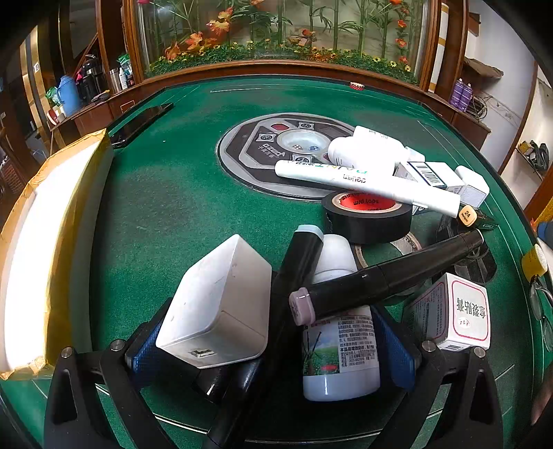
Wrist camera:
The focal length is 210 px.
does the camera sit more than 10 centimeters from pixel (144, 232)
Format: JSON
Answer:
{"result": true}
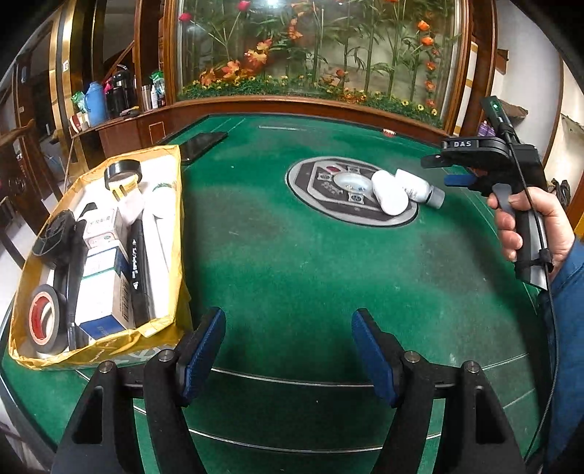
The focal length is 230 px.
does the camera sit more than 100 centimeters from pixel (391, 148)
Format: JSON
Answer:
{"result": false}
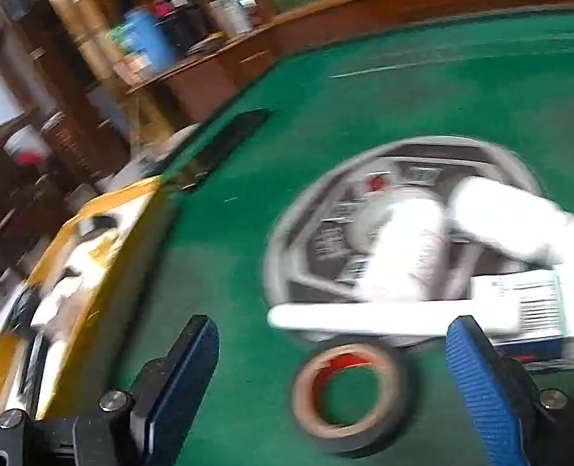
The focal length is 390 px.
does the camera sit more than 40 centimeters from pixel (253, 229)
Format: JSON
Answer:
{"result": false}
